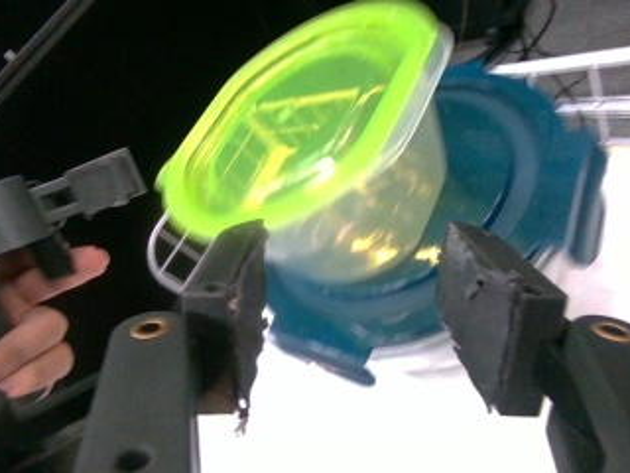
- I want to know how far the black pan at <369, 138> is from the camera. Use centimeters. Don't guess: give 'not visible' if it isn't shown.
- not visible
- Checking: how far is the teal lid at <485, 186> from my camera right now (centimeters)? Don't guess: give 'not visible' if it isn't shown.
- 16.7 centimetres
